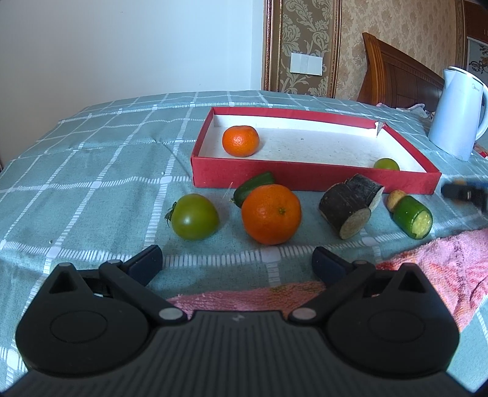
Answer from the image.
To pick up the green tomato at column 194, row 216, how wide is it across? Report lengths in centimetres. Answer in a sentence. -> Measured across, the green tomato at column 194, row 216 comes to 3.3 cm.
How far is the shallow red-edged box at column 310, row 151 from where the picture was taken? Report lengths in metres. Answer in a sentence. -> From the viewpoint of this photo, the shallow red-edged box at column 310, row 151 is 0.297 m away.
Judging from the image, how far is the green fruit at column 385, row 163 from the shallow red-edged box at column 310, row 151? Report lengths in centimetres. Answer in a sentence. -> The straight-line distance between the green fruit at column 385, row 163 and the shallow red-edged box at column 310, row 151 is 10.6 cm.
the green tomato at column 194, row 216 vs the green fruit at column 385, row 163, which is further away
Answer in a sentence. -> In terms of distance to the camera, between the green tomato at column 194, row 216 and the green fruit at column 385, row 163 the larger belongs to the green fruit.
